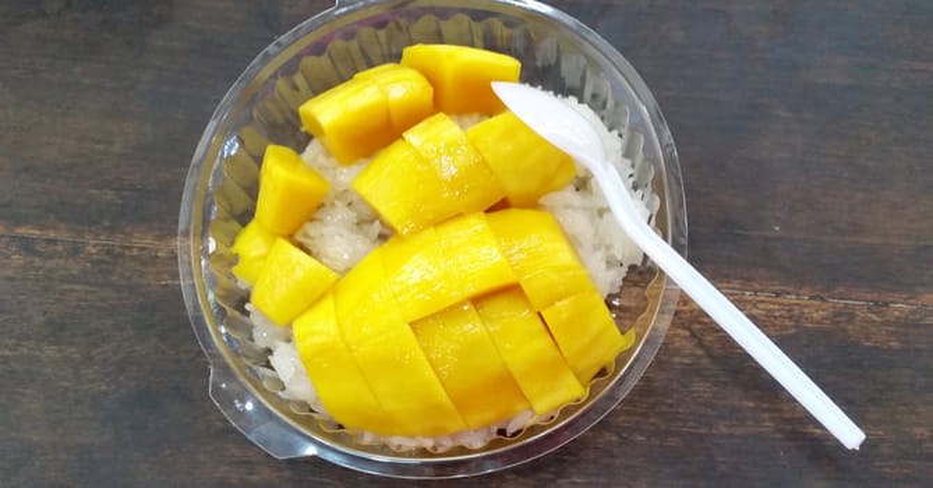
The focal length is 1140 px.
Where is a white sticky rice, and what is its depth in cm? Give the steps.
Pixel: (367, 232)
Opposite edges: (253, 332), (654, 198)
Apparent span = √((654 − 253)² + (332 − 198)²) = 423 px
Real span ≈ 13.2 cm
Depth = focal length × real span ÷ apparent span = 1140 × 13.2 ÷ 423 = 35.6 cm
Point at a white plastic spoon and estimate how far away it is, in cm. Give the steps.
Pixel: (663, 255)
Opposite edges: (509, 82), (855, 448)
Apparent span = √((855 − 509)² + (448 − 82)²) = 504 px
Real span ≈ 15.0 cm
Depth = focal length × real span ÷ apparent span = 1140 × 15.0 ÷ 504 = 33.9 cm
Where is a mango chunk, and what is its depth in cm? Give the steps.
Pixel: (392, 356)
Opposite edges: (347, 273), (434, 434)
Apparent span = √((434 − 347)² + (434 − 273)²) = 183 px
Real span ≈ 5.2 cm
Depth = focal length × real span ÷ apparent span = 1140 × 5.2 ÷ 183 = 32.4 cm
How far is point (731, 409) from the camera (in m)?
0.374
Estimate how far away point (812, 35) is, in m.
0.399
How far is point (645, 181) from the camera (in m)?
0.370
